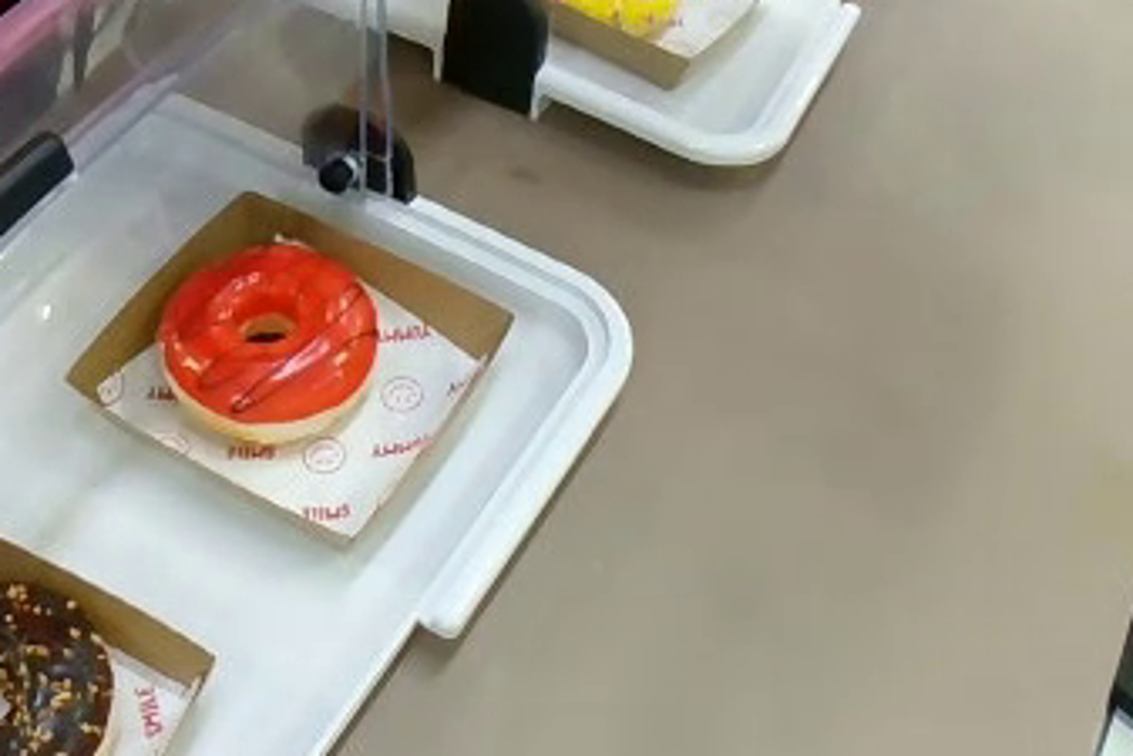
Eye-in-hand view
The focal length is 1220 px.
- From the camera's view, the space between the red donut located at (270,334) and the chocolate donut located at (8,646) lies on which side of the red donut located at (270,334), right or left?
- Left.
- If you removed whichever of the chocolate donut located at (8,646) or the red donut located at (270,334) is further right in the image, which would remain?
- The chocolate donut.
